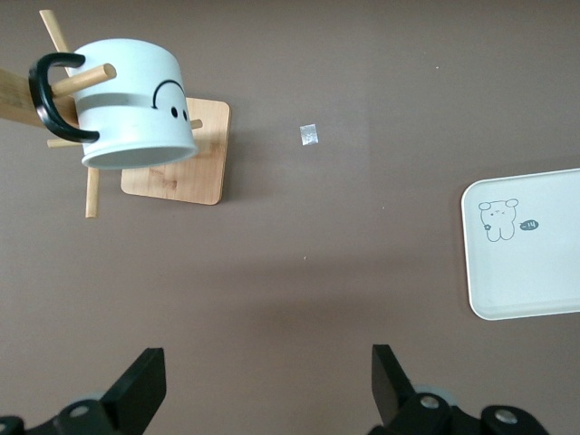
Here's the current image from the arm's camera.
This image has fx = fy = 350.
- Is the tiny pale scrap at pixel x=308, y=135 right of the gripper or left of it?
- Right for the tiny pale scrap at pixel x=308, y=135.
- Across and up/down, how far is the cup at pixel x=131, y=103 from where the TCP is pointing?
- The move is 10.8 centimeters to the left and 14.0 centimeters up.
- remaining fingertip advance to the tiny pale scrap at pixel x=308, y=135?
- Close to 39.1 centimeters.
